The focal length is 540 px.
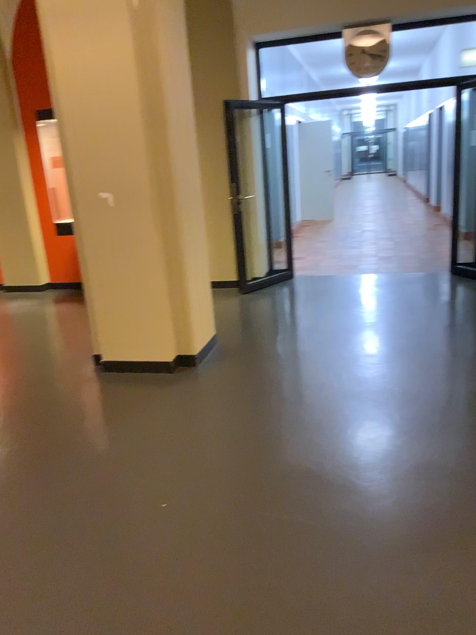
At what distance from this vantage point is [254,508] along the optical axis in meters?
2.29

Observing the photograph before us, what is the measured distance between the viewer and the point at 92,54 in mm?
3290

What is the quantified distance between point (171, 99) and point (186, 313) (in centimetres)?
145

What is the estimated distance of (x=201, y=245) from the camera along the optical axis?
396cm

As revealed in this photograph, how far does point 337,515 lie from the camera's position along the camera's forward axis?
2.19m

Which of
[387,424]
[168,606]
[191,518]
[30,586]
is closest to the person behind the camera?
[168,606]

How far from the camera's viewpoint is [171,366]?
390 cm

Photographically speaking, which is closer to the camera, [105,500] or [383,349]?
[105,500]

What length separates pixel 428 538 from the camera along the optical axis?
6.64 ft

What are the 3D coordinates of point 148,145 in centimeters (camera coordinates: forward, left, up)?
(346, 58, 112)

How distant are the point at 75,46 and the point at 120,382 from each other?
2.17 meters

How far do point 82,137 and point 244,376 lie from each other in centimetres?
190

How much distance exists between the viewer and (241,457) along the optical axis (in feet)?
8.78

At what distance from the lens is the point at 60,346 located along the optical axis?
4.64 meters

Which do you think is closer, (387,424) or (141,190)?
(387,424)

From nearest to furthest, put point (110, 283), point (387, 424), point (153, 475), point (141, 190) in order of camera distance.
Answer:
point (153, 475), point (387, 424), point (141, 190), point (110, 283)

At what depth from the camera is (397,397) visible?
3.18 meters

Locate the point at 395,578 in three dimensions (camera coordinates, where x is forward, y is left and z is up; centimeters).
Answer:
(185, -54, -90)

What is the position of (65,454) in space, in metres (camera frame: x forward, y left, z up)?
(2.82, 0.91, -0.72)

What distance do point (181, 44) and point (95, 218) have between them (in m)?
1.31

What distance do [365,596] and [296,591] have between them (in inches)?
8.8

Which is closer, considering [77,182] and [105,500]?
[105,500]

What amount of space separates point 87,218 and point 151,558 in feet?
7.76
